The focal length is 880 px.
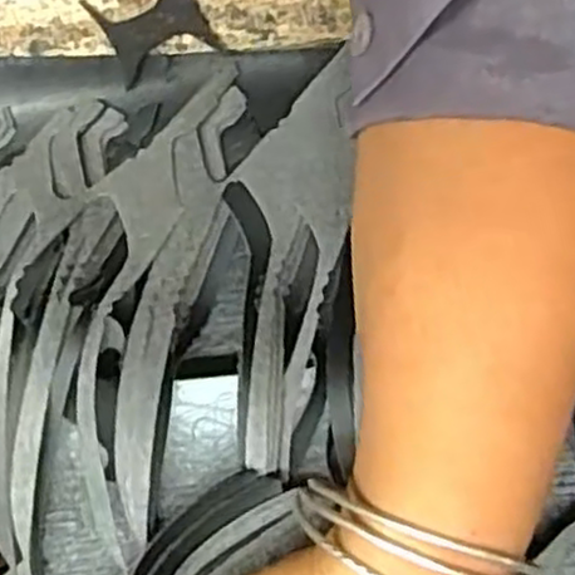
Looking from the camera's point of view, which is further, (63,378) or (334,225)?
(334,225)

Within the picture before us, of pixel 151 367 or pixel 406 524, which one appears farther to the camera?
pixel 151 367

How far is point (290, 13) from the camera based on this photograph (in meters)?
0.33

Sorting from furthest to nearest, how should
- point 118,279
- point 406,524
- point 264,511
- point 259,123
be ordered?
point 259,123
point 118,279
point 264,511
point 406,524

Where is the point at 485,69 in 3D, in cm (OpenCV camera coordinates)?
(4.9, -5.4, 21.5)

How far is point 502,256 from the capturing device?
0.716 ft

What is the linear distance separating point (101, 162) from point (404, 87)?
0.465ft

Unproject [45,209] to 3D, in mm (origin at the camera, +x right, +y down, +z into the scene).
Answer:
(-86, -28, 314)

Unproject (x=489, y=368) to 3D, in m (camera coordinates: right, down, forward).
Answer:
(0.049, 0.019, 0.217)

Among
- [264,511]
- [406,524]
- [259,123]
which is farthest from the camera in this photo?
[259,123]

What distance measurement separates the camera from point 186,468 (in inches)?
11.36

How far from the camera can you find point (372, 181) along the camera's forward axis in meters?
0.26

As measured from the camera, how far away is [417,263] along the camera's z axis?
0.749 feet

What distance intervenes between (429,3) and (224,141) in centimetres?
13.0

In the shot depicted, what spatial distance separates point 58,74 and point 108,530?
0.549 feet

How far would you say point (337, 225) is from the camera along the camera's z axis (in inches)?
12.44

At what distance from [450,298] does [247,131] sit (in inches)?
5.56

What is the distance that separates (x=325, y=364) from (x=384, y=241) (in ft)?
0.20

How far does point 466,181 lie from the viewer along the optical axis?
223 millimetres

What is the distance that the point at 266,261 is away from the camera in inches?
12.46

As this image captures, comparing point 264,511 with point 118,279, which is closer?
point 264,511

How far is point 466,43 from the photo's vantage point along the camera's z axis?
0.728 feet

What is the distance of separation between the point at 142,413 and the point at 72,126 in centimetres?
11.7
